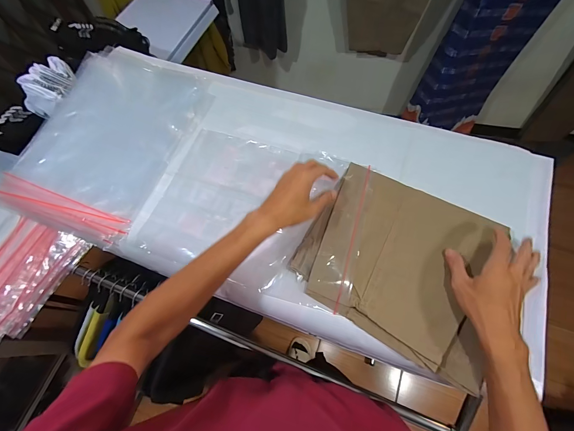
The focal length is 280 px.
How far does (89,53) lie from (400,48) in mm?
1244

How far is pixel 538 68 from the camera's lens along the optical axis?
138.6 cm

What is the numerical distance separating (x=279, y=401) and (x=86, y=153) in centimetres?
62.2

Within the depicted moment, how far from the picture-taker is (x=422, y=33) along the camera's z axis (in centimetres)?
136.1

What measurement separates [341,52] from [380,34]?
0.839 ft

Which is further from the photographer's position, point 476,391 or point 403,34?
point 403,34

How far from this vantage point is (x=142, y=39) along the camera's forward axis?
2.411 feet

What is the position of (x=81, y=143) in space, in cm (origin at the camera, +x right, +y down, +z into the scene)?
(-45.2, -15.7, 61.5)

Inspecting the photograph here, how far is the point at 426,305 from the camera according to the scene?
0.441 metres

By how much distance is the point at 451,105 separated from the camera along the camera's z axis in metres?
1.385

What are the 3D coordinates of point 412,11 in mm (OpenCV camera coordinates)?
(516, -838, 1154)

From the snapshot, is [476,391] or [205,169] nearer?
[476,391]

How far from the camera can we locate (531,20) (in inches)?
43.93

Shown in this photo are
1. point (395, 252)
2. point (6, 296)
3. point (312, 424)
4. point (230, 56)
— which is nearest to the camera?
point (312, 424)

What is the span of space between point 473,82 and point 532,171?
105.5 centimetres

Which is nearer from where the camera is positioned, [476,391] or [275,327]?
[476,391]

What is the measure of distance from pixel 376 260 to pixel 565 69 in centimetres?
164.8

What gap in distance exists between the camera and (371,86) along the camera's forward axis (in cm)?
160.8

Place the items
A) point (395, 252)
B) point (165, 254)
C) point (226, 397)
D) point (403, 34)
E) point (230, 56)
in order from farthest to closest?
point (230, 56), point (403, 34), point (165, 254), point (395, 252), point (226, 397)

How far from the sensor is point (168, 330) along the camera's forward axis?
1.231 ft

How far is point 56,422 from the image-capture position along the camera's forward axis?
22.6cm

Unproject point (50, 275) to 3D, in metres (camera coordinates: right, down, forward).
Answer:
(-0.530, 0.135, 0.626)

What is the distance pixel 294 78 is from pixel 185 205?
53.73 inches
